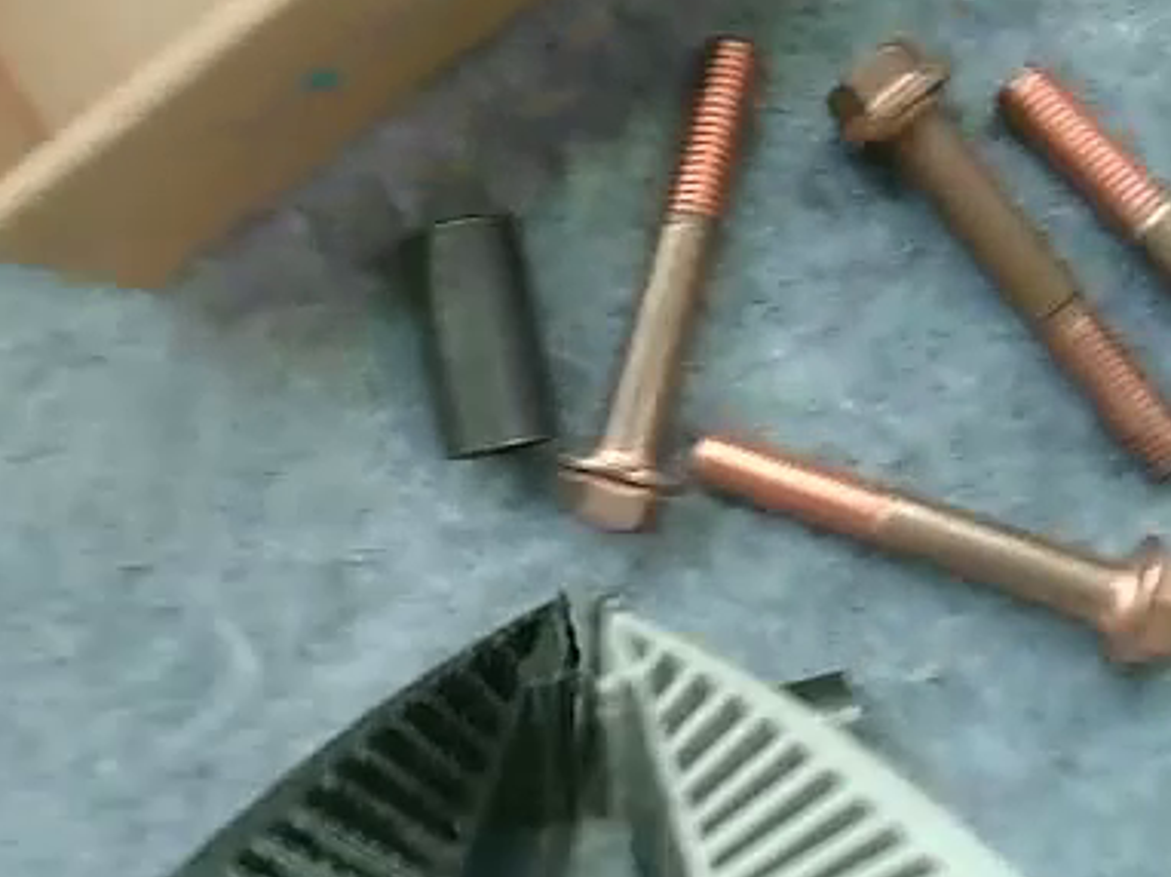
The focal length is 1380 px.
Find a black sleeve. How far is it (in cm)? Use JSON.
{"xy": [476, 329], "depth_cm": 20.2}
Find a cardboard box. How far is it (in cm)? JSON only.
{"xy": [292, 10], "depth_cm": 17.1}
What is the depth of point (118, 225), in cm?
19.3
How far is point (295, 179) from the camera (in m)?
0.219
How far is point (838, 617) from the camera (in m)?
0.209
